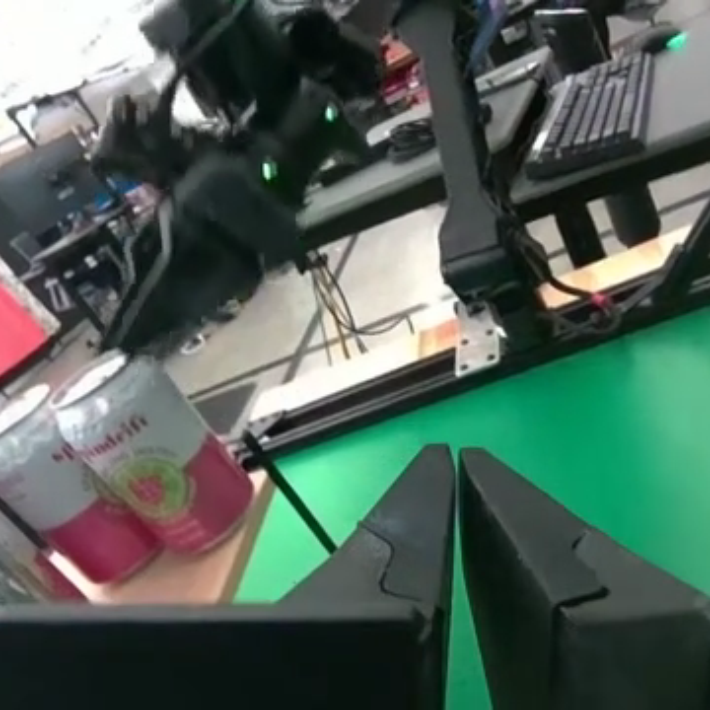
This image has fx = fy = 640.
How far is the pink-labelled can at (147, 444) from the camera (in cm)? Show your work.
Physical size ≈ 12.6 cm
Edges: (86, 368), (222, 537)
Apparent size = sqrt((222 - 86)^2 + (537 - 368)^2) = 217 px
Distance from the camera = focal length * physical size / apparent size = 640 * 12.6 / 217 = 37.2 cm
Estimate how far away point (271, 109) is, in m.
0.380
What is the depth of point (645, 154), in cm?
83.7
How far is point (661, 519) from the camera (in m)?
0.437
